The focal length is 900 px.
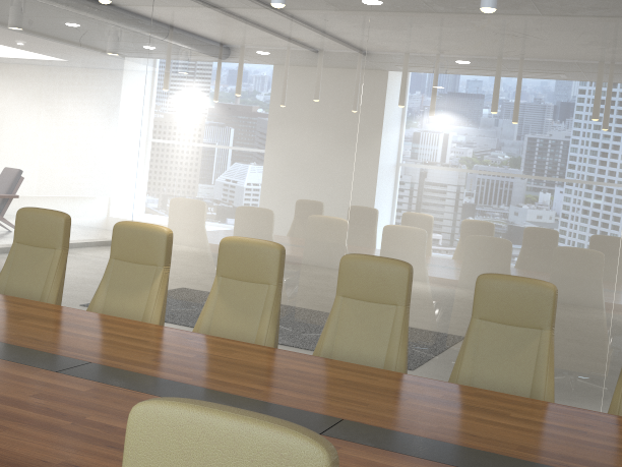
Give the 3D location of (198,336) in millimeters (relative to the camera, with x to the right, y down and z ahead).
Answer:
(-617, 561, 4942)

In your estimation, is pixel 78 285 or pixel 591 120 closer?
pixel 591 120

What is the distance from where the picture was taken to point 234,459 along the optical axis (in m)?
1.69

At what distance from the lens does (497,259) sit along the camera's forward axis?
22.1 feet

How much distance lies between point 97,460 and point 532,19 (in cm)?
492

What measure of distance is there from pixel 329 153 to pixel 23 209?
242 cm

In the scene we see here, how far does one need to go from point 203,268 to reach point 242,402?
3.99m

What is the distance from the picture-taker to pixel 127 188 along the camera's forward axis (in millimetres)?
7895

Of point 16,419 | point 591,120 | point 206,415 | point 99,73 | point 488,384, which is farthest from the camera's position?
point 99,73

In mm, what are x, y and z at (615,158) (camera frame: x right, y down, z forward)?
(2122, -529, 6403)

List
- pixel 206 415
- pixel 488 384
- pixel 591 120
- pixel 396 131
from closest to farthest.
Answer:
pixel 206 415 < pixel 488 384 < pixel 591 120 < pixel 396 131

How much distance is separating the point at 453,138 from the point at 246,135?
68.2 inches

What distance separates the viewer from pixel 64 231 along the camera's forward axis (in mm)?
6035

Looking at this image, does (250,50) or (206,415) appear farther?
(250,50)

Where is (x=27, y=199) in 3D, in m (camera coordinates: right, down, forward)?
(-2.65, -0.31, 8.30)

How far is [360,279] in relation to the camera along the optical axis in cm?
524

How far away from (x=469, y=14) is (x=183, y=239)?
2.99 m

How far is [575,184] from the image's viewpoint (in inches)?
256

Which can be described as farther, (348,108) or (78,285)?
(78,285)

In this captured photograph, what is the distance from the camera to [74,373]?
3.85 m

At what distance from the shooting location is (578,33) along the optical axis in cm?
646

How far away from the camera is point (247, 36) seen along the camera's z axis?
292 inches

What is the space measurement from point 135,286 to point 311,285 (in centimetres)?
189
